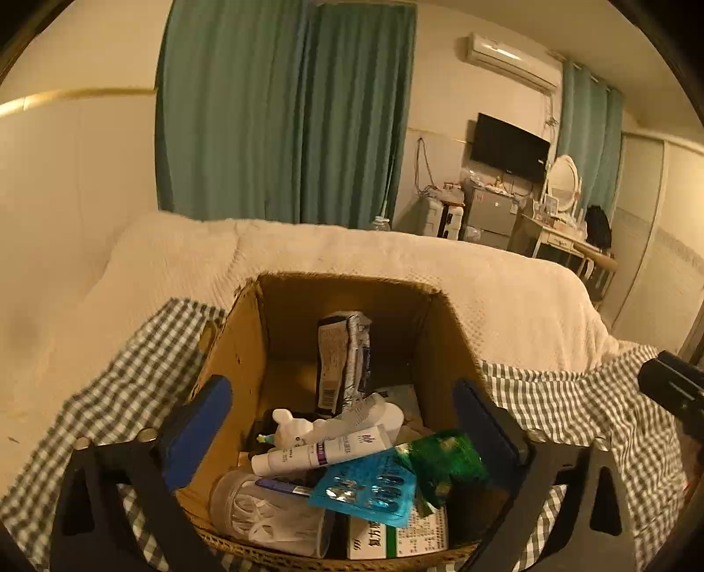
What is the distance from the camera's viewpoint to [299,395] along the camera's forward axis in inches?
12.46

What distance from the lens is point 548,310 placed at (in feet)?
1.532

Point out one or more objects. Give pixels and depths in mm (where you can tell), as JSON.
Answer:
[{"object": "silver foil pack", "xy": [343, 357], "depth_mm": 263}, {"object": "medicine carton", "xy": [396, 537]}, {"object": "green packet", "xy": [445, 458]}, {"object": "open cardboard box", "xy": [247, 335], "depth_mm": 263}, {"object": "clear jar", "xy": [269, 515]}, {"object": "cream blanket", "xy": [396, 264], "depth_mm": 516}]

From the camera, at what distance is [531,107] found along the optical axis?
4.481ft

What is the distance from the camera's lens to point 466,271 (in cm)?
49.8

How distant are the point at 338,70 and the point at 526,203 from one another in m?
1.865

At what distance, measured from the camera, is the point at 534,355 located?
394 millimetres

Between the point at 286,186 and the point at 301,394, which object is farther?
the point at 286,186

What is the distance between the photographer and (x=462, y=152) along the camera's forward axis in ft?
5.716

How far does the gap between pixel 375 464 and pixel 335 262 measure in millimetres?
387

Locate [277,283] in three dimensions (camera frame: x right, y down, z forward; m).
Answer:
(-0.069, -0.019, 0.285)

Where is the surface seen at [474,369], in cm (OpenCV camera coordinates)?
(11.4, 5.9, 20.9)

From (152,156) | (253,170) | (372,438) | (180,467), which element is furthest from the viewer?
(253,170)

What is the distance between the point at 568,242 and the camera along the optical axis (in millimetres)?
1489

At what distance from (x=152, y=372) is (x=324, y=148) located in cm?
214.2

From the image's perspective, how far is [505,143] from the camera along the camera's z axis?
1582 millimetres

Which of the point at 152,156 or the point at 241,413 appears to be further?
the point at 152,156

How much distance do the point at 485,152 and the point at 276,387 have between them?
7.248 ft
